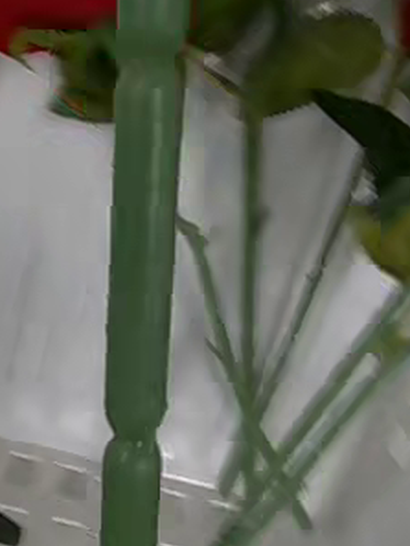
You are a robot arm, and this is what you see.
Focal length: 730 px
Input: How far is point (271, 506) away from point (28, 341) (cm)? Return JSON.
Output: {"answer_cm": 14.6}
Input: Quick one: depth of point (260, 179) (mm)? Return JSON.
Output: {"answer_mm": 325}
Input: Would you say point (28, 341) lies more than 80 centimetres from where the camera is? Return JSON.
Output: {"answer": false}
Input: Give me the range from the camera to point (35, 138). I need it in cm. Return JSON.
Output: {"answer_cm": 31.0}
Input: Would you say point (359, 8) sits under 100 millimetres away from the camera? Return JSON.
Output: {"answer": false}
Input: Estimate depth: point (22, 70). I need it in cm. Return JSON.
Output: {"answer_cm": 30.3}
